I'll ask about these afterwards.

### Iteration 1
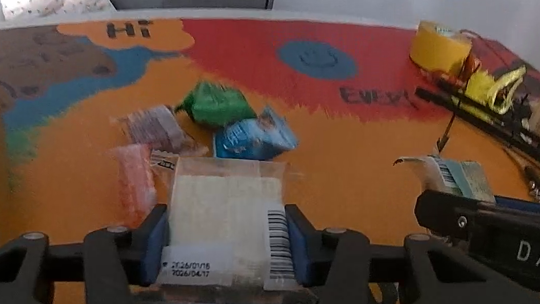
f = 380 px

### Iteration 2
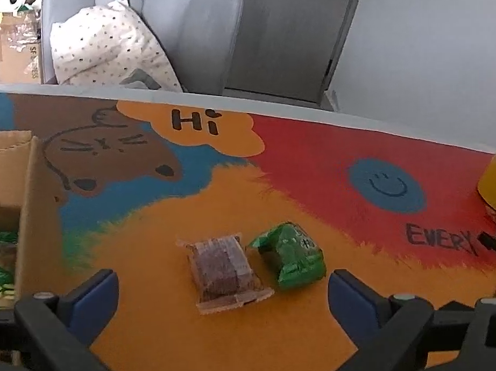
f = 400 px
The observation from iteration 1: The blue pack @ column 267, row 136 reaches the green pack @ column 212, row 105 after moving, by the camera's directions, 0.04 metres to the left, 0.02 metres up and 0.01 metres forward.
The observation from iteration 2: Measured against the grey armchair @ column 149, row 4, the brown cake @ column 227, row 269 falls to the right in the image.
